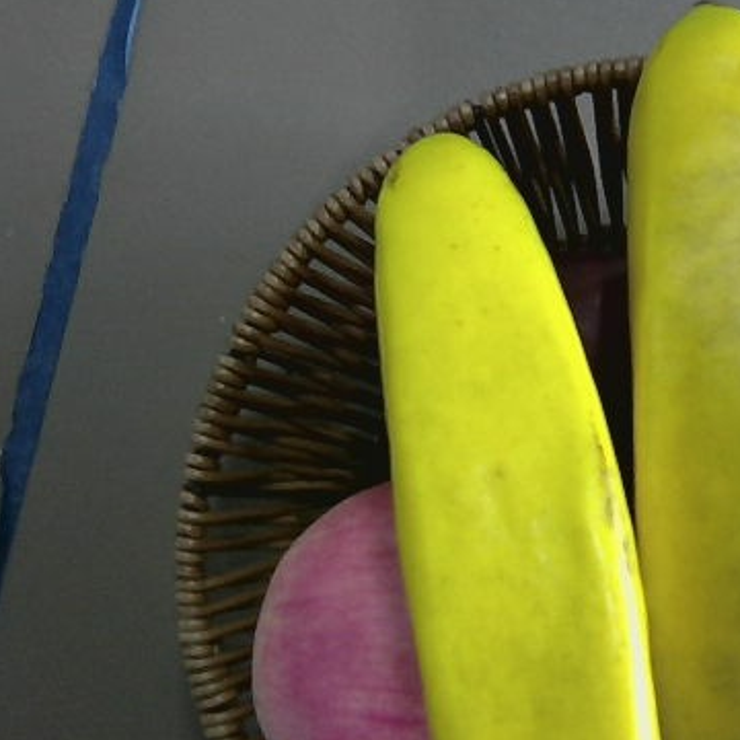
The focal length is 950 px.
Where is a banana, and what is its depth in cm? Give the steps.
Position in the image: (461, 451)
Edges: (397, 505), (618, 469)
Size in pixels = √((618 − 397)² + (505 − 469)²) = 224 px
Physical size ≈ 3.7 cm
Depth = focal length × physical size ÷ size in pixels = 950 × 3.7 ÷ 224 = 15.7 cm
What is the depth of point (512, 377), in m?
0.156
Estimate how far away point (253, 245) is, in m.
0.272
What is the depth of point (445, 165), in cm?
18.6
